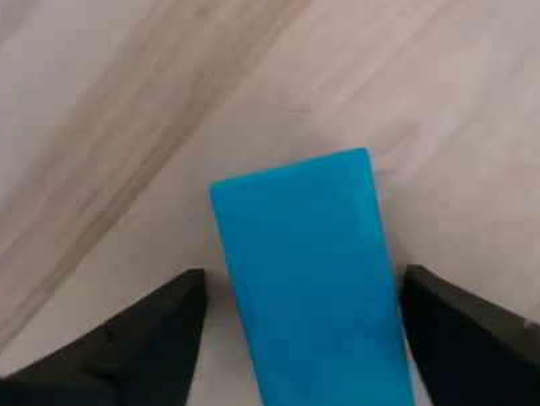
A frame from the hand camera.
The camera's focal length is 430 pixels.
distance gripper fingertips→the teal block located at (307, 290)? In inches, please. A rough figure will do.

From the end effector fingertips to the teal block located at (307, 290) it is 1 in.

